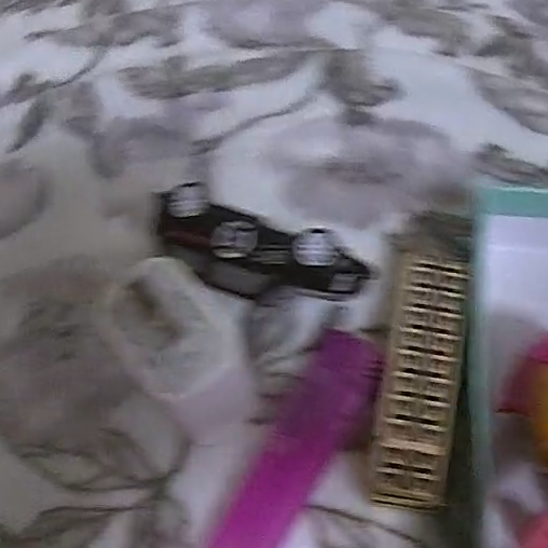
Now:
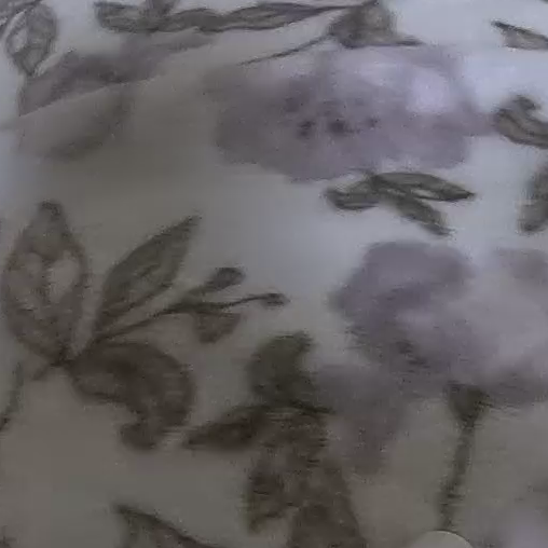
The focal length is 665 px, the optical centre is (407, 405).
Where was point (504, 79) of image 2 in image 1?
[11, 68]
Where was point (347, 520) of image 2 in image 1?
out of view
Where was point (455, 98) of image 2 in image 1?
out of view
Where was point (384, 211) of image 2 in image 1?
out of view
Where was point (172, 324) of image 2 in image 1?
out of view
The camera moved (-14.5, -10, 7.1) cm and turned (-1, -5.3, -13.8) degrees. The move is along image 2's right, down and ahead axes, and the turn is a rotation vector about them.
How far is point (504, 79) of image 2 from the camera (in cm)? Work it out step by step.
Match in image 1: (11, 68)
Lens distortion: too large to triangulate
Depth ≈ 17.6 cm
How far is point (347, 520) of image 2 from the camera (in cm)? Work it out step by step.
Match in image 1: out of view, so can't triangulate
Depth ≈ 14.3 cm
